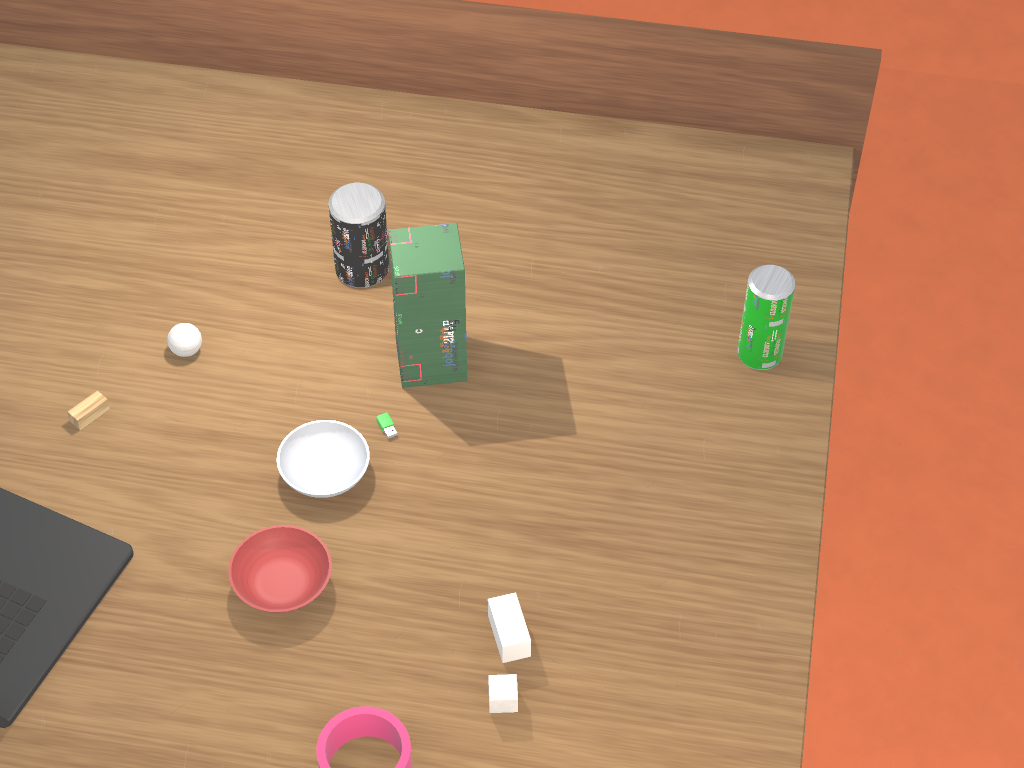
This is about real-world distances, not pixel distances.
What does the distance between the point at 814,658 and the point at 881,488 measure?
321mm

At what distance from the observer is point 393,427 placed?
86.78 inches

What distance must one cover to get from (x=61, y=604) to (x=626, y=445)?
0.647 metres

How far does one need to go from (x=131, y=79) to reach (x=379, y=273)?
1.633 feet

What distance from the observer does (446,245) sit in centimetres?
212.1

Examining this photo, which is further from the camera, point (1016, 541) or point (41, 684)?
point (1016, 541)

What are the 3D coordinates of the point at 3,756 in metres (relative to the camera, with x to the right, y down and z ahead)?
(-0.514, 0.377, 1.955)

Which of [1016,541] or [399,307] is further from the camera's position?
[1016,541]

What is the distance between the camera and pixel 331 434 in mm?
2188

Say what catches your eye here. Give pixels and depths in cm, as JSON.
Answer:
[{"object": "bowl", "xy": [323, 458], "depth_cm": 218.0}]

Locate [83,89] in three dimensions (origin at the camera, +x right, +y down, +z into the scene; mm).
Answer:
(-566, -389, 2554)

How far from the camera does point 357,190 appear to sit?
2.275 m

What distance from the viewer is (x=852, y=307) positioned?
3145 millimetres

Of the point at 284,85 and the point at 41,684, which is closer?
the point at 41,684

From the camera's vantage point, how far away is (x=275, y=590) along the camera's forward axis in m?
2.073

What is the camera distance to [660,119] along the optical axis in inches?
98.93

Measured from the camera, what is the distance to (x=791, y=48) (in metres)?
2.385

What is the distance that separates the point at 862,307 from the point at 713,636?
1221 mm
